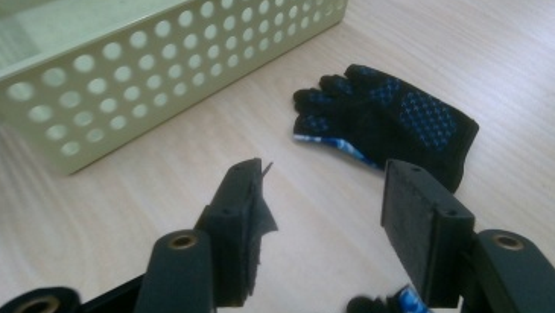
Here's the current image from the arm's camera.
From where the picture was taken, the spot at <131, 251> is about 19 cm away.
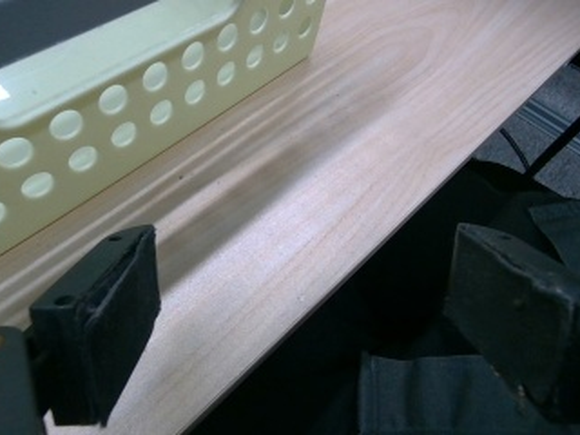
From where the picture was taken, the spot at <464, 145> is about 17 cm away.
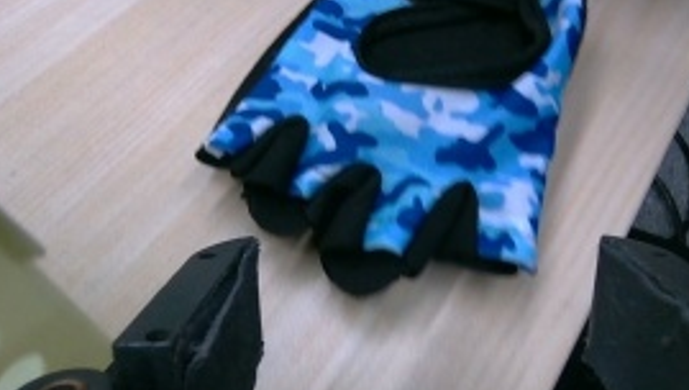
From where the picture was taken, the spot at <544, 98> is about 14 cm away.
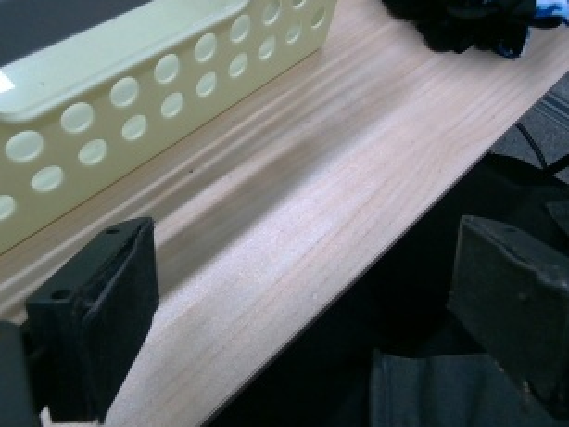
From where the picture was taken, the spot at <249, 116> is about 16 cm away.
